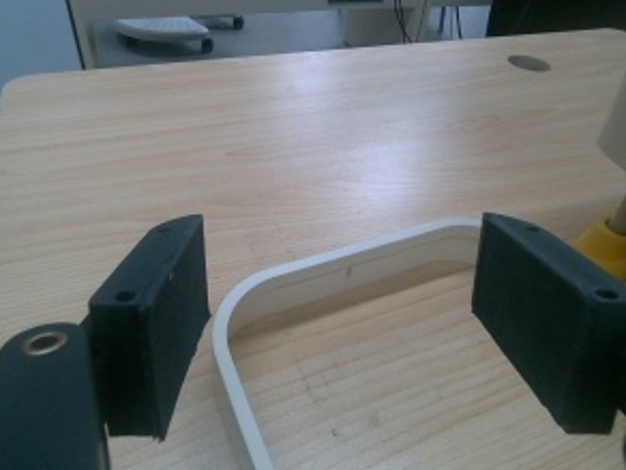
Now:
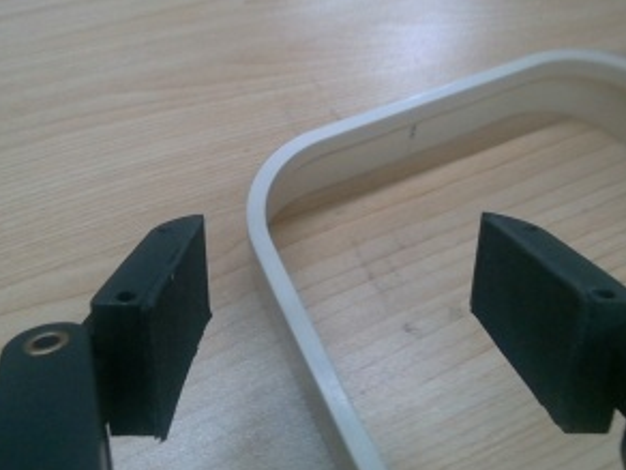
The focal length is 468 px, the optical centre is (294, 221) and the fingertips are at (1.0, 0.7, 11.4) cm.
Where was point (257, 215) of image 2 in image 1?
[221, 328]
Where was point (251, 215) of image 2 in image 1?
[216, 328]
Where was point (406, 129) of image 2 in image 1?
[344, 270]
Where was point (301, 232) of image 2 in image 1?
[255, 349]
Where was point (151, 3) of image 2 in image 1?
[149, 148]
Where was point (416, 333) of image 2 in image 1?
[342, 437]
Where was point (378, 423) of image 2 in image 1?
out of view
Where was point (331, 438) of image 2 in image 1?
out of view
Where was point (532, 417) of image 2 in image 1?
out of view
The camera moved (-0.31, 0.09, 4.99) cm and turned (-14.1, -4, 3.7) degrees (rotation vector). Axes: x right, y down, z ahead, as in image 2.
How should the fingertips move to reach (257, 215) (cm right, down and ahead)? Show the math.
Same point in image 1: (221, 328)
Lens distortion: small
With the camera's turn undone = (221, 328) rotated by (14.1, 4, -3.7) degrees = (259, 214)
Disparity in x = 259 − 257 = 2 px, too small to triangulate
Estimated depth ≈ 14.8 cm
Right of the camera = (x − centre x) × depth / focal length = (257 − 294) × 14.8 / 468 = -1.2 cm
Down from the camera = (y − centre y) × depth / focal length = (215 − 221) × 14.8 / 468 = -0.2 cm
Offset = (right, down, depth) − fingertips = (-1.2, -0.2, 14.8) − (1.0, 0.7, 11.4) = (-2.2, -0.9, 3.4) cm
Would closing now pinch that exact spot? no
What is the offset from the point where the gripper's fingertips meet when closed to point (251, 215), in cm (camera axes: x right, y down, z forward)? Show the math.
Same point in image 1: (216, 328)
Lens distortion: small
With the camera's turn undone = (216, 328) rotated by (14.1, 4, -3.7) degrees = (254, 214)
Disparity in x = 254 − 251 = 3 px, too small to triangulate
Estimated depth ≈ 14.8 cm
Right of the camera = (x − centre x) × depth / focal length = (251 − 294) × 14.8 / 468 = -1.4 cm
Down from the camera = (y − centre y) × depth / focal length = (215 − 221) × 14.8 / 468 = -0.2 cm
Offset = (right, down, depth) − fingertips = (-1.4, -0.2, 14.8) − (1.0, 0.7, 11.4) = (-2.4, -0.9, 3.4) cm
Would closing now pinch that exact spot? no
